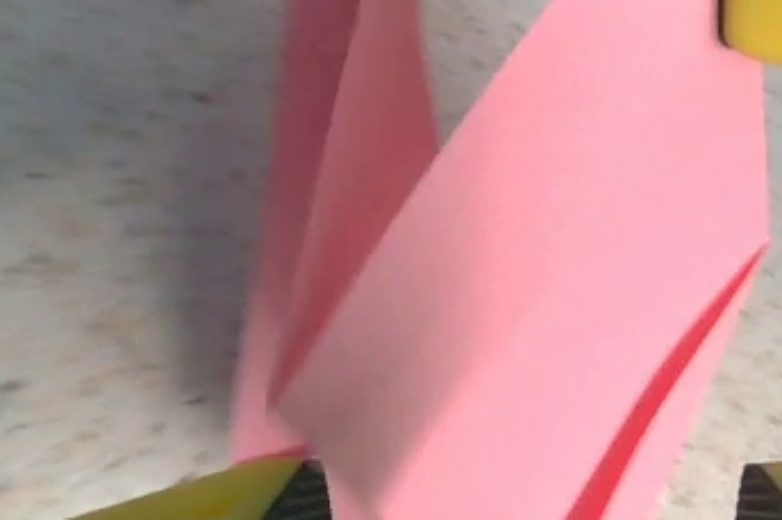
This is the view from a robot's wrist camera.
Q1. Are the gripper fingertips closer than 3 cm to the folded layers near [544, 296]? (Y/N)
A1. N

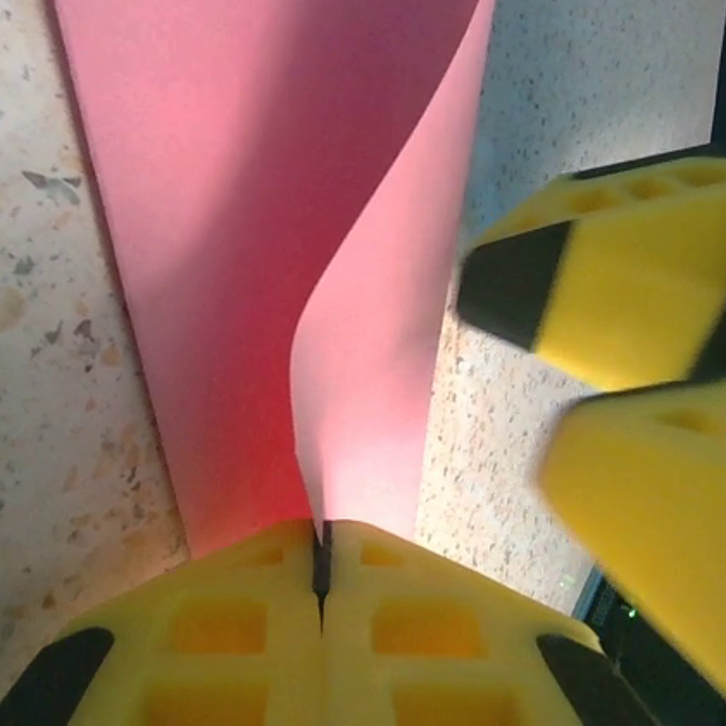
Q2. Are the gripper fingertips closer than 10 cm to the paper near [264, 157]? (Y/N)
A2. Y

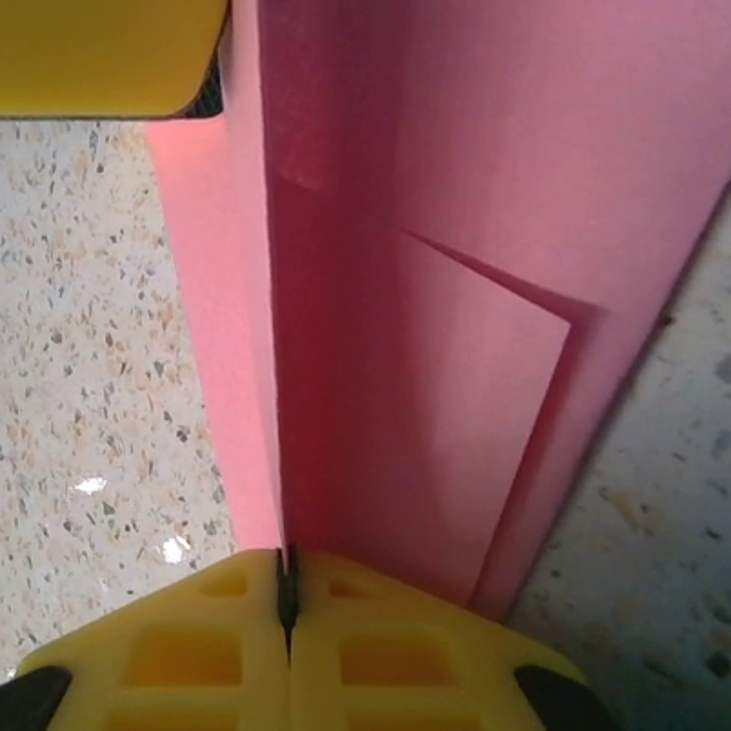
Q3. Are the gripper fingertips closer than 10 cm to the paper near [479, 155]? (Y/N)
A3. Y

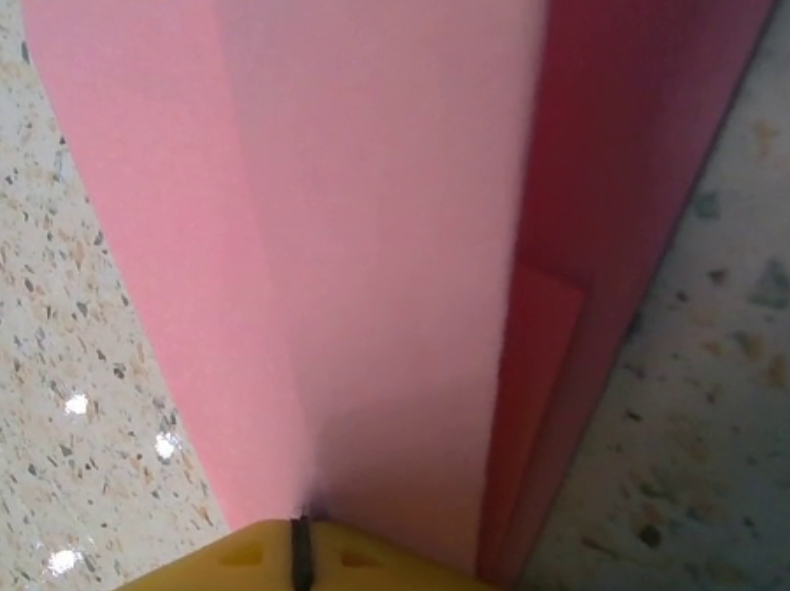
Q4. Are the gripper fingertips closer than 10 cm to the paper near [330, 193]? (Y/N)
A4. Y

